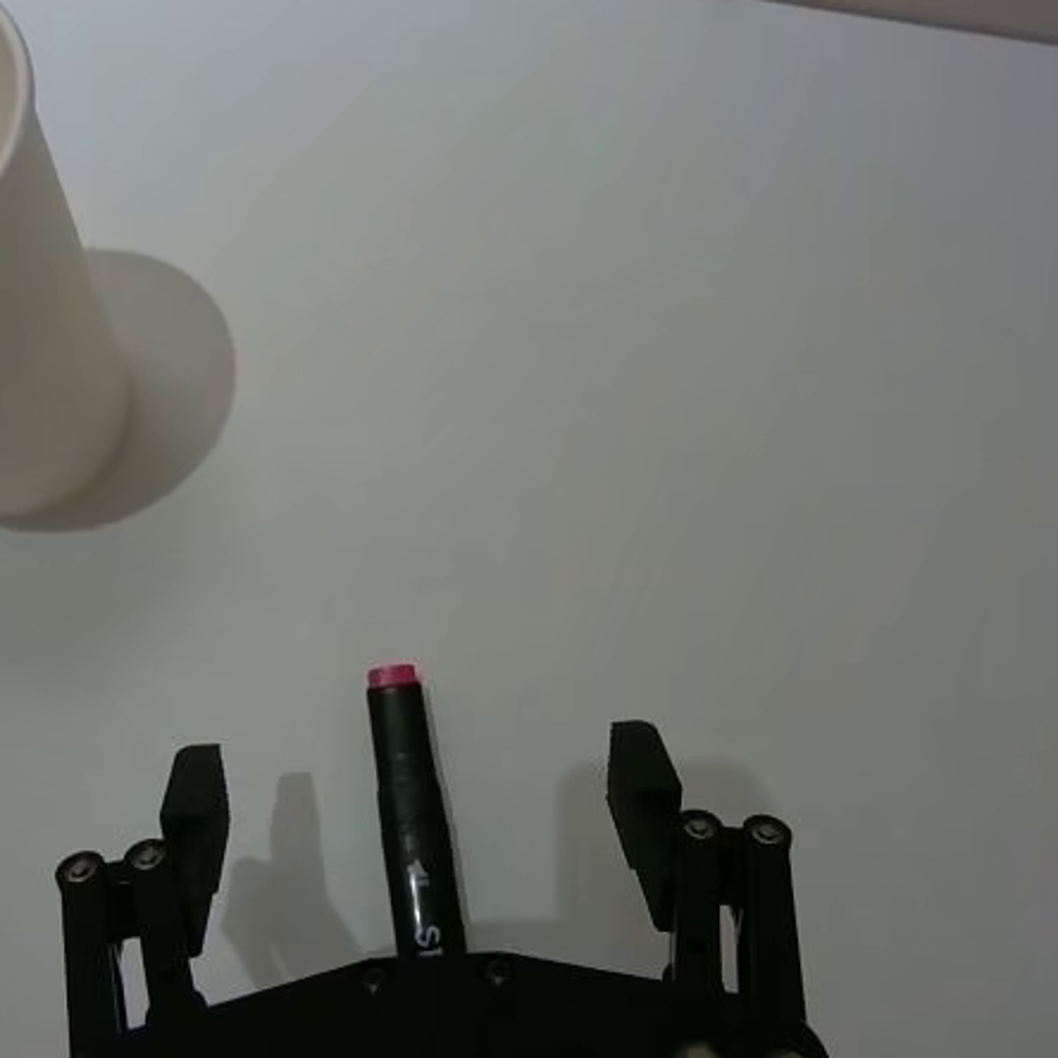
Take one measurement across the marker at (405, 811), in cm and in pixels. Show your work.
Physical size ≈ 1.4 cm
Edges: (380, 815), (441, 807)
Size in pixels = √((441 − 380)² + (815 − 807)²) = 62 px
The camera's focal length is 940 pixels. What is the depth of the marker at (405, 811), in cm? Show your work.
Depth = focal length × physical size / size in pixels = 940 × 1.4 / 62 = 21.2 cm
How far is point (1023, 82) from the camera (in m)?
0.323
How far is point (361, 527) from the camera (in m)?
0.260
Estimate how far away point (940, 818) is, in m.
0.231
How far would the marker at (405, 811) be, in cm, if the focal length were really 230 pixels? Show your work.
Depth = focal length × physical size / size in pixels = 230 × 1.4 / 62 = 5.2 cm
